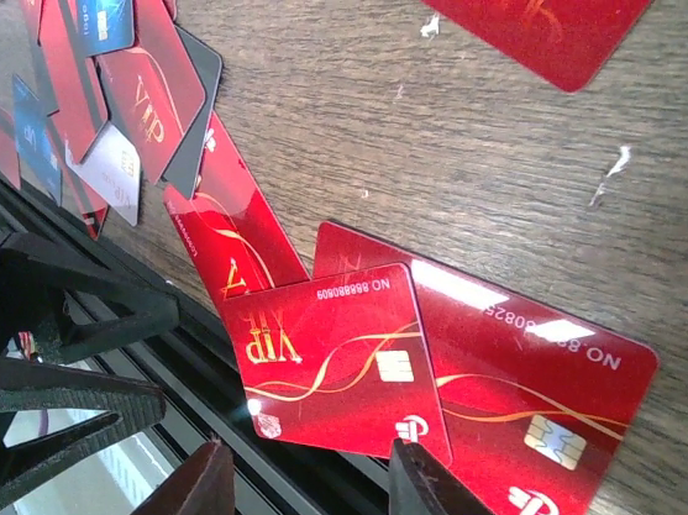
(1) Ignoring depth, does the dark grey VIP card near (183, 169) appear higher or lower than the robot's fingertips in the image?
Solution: higher
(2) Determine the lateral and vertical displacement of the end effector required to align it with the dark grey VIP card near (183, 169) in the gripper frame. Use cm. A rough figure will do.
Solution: left by 5, up by 4
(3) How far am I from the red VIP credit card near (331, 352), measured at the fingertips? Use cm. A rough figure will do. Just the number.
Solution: 5
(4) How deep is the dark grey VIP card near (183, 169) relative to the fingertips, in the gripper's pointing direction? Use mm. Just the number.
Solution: 116
